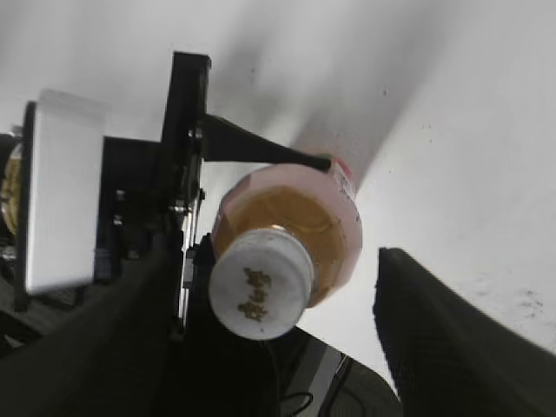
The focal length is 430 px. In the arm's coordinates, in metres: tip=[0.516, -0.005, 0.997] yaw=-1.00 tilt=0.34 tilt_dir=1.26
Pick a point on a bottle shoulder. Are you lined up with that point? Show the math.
Bottle shoulder: pixel (334, 221)
Where the gripper would land: (276, 281)
Error right in the image ≈ 0.013 m
Error up in the image ≈ 0.008 m
Image right, in the arm's axes = (cos(yaw), sin(yaw)) = (cos(-1.00), sin(-1.00)) = (0.540, -0.841)
Image up, in the arm's axes = (-sin(yaw), cos(yaw)) = (0.841, 0.540)
Move = error right × image right + error up × image up = 0.013 × (0.540, -0.841) + 0.008 × (0.841, 0.540) = (0.014, -0.007) m
Target = tip + move = (0.516, -0.005) + (0.014, -0.007) = (0.530, -0.012) m
Distance to move = √(0.014² + (-0.007)²) = 0.016 m
Lined up (within 0.02 m)? 0.016 < 0.02, so yes
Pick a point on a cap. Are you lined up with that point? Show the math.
Cap: pixel (259, 281)
Where the gripper would land: (276, 281)
Error right in the image ≈ -0.004 m
Error up in the image ≈ 0.000 m
Image right, in the arm's axes = (cos(yaw), sin(yaw)) = (cos(-1.00), sin(-1.00)) = (0.540, -0.841)
Image up, in the arm's axes = (-sin(yaw), cos(yaw)) = (0.841, 0.540)
Move = error right × image right + error up × image up = -0.004 × (0.540, -0.841) + 0.000 × (0.841, 0.540) = (-0.002, 0.003) m
Target = tip + move = (0.516, -0.005) + (-0.002, 0.003) = (0.514, -0.002) m
Distance to move = √((-0.002)² + 0.003²) = 0.004 m
Lined up (within 0.02 m)? 0.004 < 0.02, so yes
